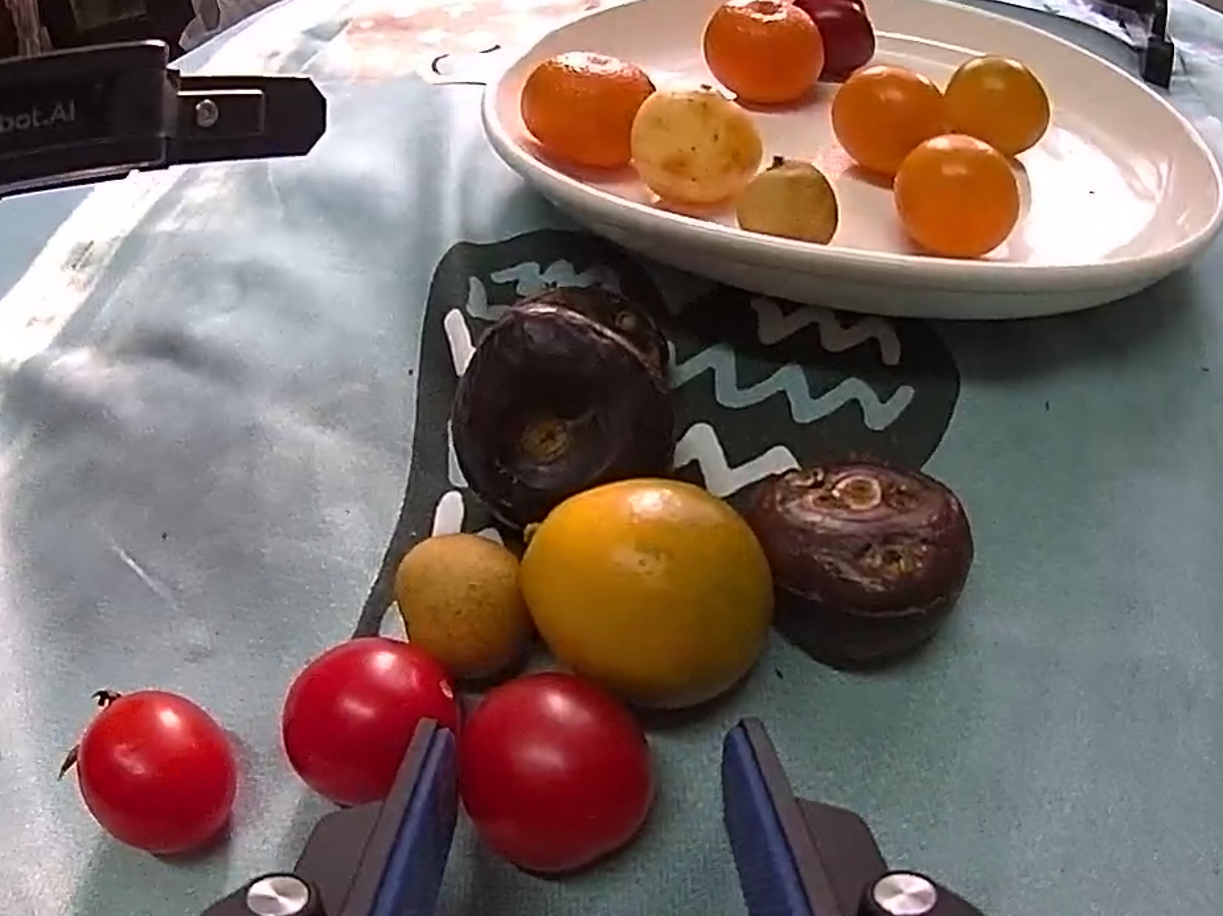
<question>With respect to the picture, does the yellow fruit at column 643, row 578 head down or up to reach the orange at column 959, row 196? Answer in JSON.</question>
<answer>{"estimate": "up"}</answer>
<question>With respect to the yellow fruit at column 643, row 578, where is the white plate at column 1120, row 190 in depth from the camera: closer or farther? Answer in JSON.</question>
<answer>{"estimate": "farther"}</answer>
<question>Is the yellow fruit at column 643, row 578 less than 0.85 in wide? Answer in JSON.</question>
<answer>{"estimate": false}</answer>
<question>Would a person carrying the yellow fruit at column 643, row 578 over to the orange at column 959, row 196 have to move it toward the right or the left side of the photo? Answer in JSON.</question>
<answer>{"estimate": "right"}</answer>
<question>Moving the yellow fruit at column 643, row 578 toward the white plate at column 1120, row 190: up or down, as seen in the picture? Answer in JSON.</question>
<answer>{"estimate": "up"}</answer>
